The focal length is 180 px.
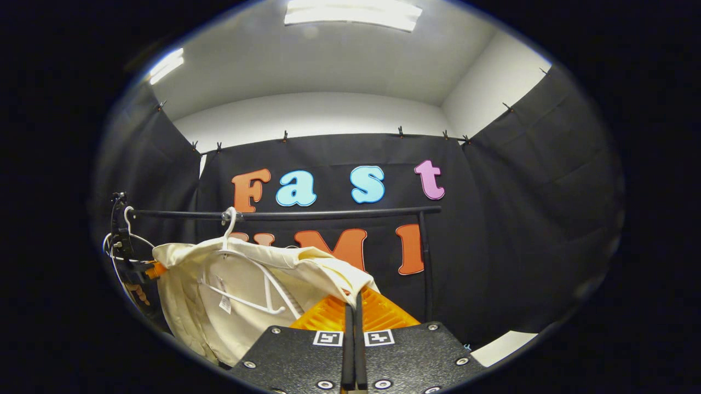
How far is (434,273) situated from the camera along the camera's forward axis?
0.85 metres

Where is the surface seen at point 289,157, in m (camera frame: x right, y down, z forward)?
(-0.428, -0.342, 1.112)

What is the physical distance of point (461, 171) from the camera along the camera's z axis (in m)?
1.14

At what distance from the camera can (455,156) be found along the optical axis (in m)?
1.20

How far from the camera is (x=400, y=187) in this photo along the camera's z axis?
3.431 ft

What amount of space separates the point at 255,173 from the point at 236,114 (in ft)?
4.17

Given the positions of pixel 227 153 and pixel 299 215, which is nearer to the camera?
pixel 299 215

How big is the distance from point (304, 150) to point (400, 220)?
2.704ft

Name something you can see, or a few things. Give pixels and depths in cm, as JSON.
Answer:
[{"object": "rail", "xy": [328, 214], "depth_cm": 36.1}, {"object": "black upright post", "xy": [426, 262], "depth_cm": 36.0}]

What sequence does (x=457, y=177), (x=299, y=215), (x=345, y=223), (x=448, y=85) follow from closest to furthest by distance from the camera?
(x=299, y=215) < (x=345, y=223) < (x=457, y=177) < (x=448, y=85)

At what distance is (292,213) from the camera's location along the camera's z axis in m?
0.35

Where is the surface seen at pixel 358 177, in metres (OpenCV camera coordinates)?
(0.043, -0.165, 1.063)

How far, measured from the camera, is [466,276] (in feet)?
2.79

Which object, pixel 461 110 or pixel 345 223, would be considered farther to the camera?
pixel 461 110

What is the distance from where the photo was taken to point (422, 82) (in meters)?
1.98

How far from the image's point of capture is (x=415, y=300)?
0.79 m

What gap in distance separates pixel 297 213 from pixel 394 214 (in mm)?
217

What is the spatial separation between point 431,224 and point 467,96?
2.60 metres
